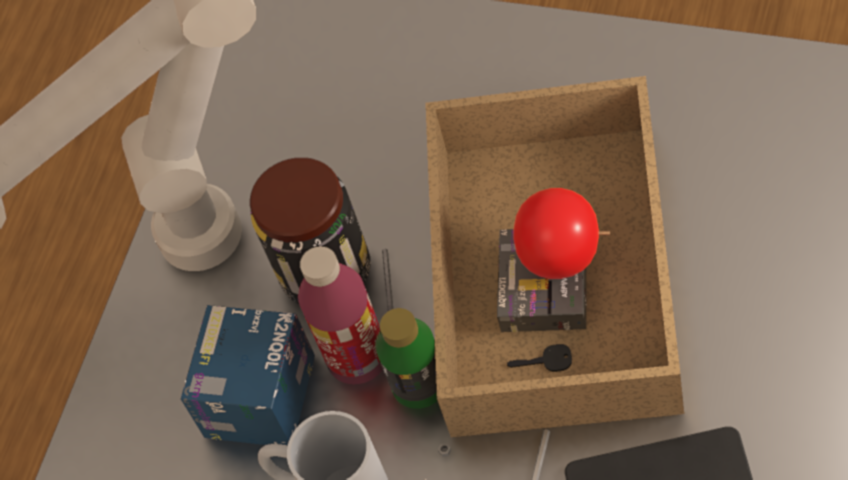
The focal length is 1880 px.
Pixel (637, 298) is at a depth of 1.65 metres.
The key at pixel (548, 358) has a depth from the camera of 1.63 metres.
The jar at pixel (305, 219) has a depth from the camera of 1.60 metres.
